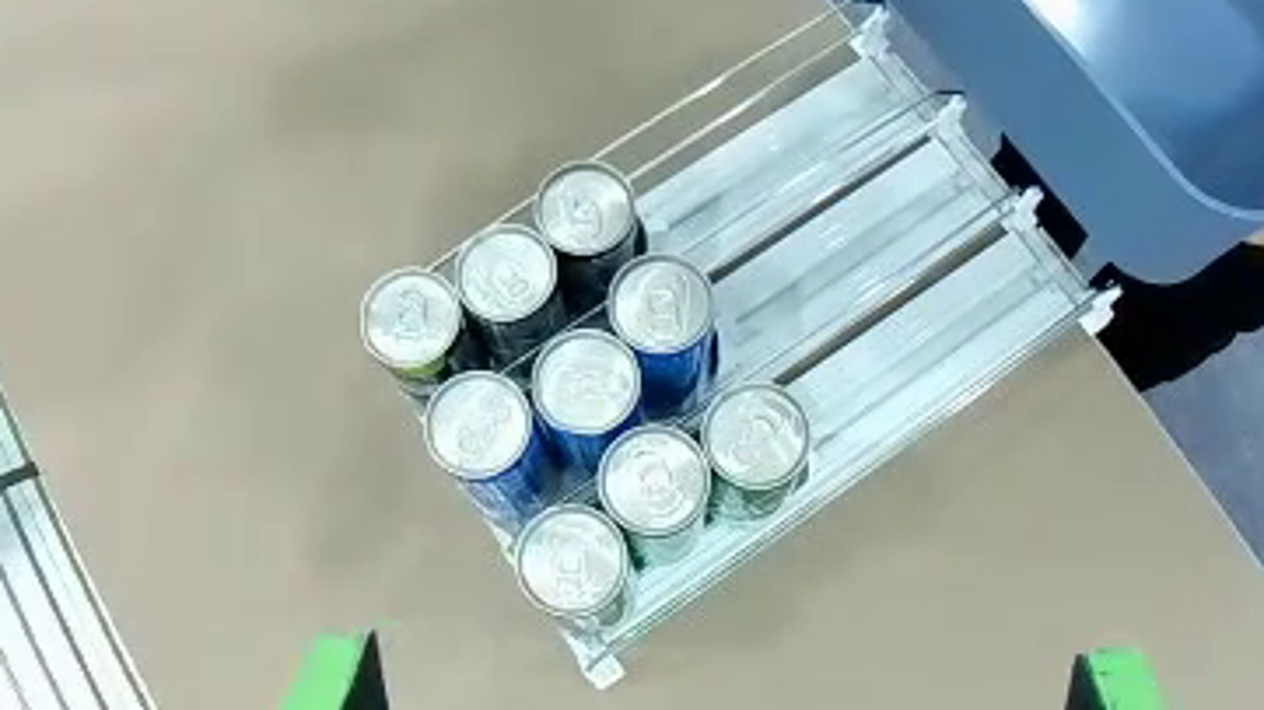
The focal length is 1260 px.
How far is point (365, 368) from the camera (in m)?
0.739
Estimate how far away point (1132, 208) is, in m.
0.460
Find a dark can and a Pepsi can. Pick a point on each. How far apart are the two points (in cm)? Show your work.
Dark can: pixel (663, 299), depth ≈ 60.6 cm
Pepsi can: pixel (586, 368), depth ≈ 59.1 cm
Difference in the image plane ≈ 4.9 cm
Depth difference = 60.6 - 59.1 = 1.5 cm
Total distance = √(difference in the image plane² + depth difference²) = √(4.9² + 1.5²) = 5.1 cm
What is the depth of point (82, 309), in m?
0.748
